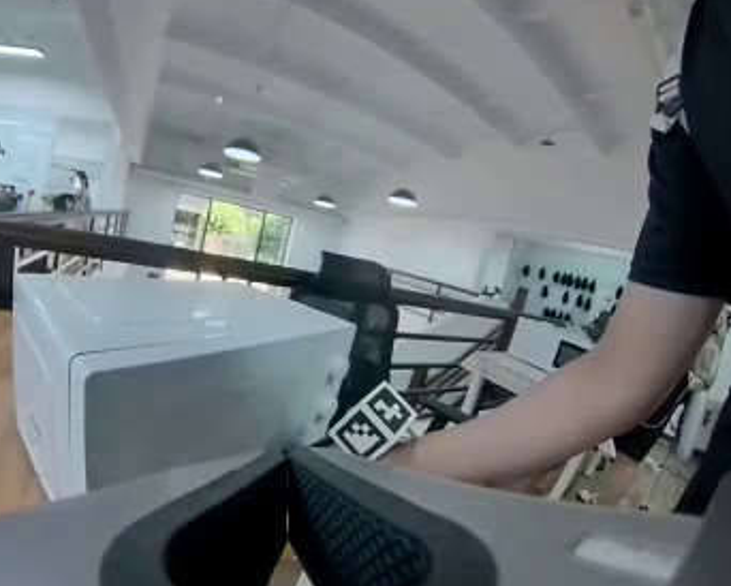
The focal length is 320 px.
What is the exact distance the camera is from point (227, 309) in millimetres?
444

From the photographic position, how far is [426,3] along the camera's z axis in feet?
8.386

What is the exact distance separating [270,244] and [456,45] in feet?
13.427

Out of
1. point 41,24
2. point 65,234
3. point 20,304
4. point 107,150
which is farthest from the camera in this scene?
point 107,150

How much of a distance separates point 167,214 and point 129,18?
4045 millimetres

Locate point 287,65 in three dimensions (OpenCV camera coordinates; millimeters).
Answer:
(-948, -3184, 3821)

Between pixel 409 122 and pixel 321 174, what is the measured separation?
5.948ft

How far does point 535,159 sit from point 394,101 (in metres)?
2.461

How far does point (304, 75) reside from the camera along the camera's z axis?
3.974m

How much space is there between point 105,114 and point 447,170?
5.876 meters

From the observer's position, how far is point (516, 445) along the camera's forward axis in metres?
0.337

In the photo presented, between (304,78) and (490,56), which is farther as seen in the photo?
(304,78)

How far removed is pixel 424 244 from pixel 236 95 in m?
4.187

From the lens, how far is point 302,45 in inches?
134.44

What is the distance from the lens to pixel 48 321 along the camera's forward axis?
205 millimetres

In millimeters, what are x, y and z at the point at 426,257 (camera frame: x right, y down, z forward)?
(1120, -638, 5969)

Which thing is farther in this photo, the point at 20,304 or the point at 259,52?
the point at 259,52

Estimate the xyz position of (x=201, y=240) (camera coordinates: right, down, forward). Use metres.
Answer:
(-2.825, -0.931, 5.085)

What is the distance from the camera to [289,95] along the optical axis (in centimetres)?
450.7

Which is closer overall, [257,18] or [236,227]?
[257,18]

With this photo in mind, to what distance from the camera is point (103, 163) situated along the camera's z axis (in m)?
3.799

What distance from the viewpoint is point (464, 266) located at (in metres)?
5.692

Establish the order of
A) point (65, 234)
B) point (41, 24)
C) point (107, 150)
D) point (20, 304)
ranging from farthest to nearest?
point (107, 150) > point (41, 24) > point (65, 234) > point (20, 304)
